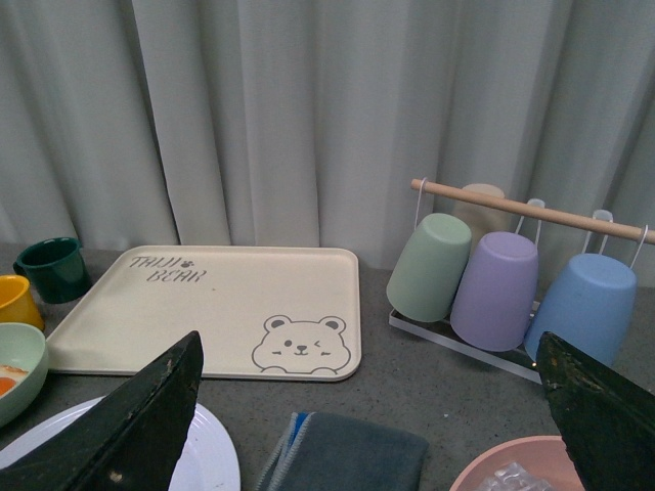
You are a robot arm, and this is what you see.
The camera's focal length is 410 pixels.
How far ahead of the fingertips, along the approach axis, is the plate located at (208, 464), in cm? 12.9 cm.
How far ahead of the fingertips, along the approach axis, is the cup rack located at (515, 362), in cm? 25.5 cm.
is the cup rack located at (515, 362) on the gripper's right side Yes.
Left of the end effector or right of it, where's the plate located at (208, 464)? Left.
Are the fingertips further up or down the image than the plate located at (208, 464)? Up.
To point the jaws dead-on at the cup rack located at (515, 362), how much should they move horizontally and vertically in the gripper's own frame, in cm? Right 20.1 cm / down 26.6 cm.
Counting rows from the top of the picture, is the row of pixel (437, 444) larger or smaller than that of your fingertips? Larger.
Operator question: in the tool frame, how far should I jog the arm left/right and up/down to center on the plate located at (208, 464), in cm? Left 10.9 cm / down 25.8 cm.
